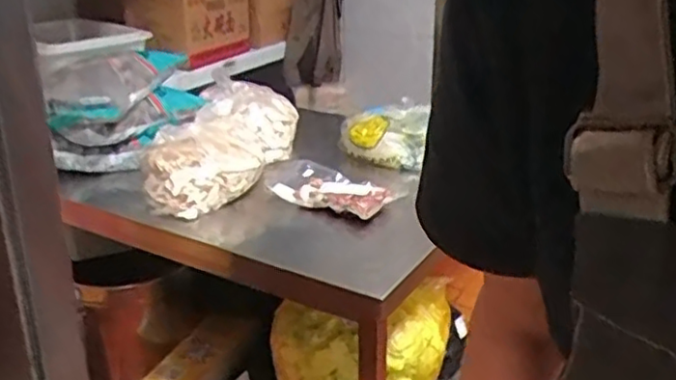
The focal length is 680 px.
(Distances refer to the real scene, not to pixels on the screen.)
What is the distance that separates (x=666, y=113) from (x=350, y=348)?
117.6 cm

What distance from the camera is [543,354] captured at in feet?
1.518

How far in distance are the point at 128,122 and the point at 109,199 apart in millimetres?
212

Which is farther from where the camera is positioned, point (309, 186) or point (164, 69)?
point (164, 69)

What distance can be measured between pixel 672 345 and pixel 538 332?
0.773 ft

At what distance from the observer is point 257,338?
1.816 meters

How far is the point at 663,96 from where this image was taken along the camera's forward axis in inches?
8.99

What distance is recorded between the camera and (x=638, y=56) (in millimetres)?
234

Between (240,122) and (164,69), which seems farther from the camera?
(164,69)

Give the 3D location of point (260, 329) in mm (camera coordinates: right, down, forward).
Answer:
(-211, 379, 1856)

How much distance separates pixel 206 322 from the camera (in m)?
1.741

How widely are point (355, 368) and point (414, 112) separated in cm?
74.4

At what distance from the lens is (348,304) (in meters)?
1.254

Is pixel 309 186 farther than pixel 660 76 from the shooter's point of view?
Yes

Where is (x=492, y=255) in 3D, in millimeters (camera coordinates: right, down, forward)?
(100, 42, 443)

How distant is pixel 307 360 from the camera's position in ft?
4.593

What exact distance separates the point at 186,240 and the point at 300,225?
0.247 meters

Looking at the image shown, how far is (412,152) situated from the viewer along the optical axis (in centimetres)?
170.6

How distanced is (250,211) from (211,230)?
0.115 m

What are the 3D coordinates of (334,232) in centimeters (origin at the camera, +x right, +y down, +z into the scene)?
(-0.7, 8.4, 133.9)

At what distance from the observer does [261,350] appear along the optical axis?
5.868ft

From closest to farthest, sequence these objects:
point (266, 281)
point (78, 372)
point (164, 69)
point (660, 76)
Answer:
point (660, 76)
point (266, 281)
point (78, 372)
point (164, 69)

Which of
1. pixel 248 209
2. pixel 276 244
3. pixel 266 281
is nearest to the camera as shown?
pixel 266 281
